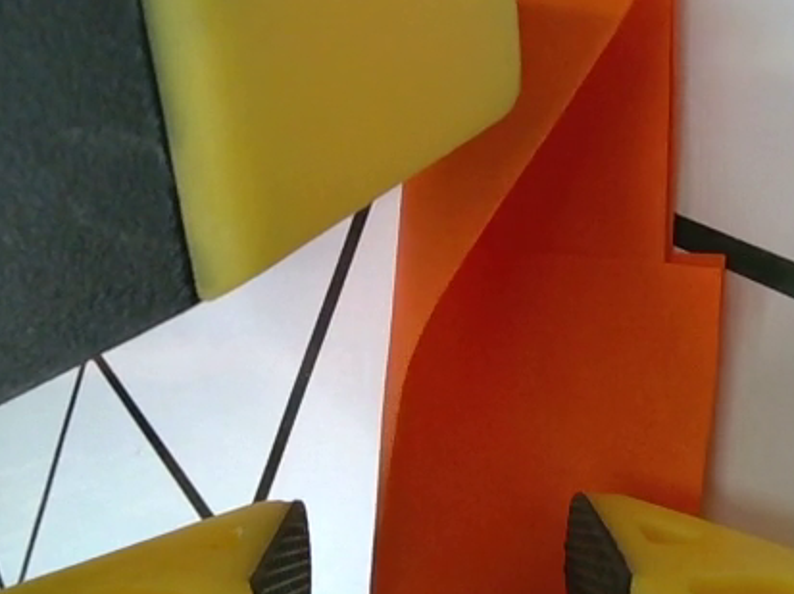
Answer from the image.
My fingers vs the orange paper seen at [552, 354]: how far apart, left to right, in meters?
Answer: 0.016 m to the right.
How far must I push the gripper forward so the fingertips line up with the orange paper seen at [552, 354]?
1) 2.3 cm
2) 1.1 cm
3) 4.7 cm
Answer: 1
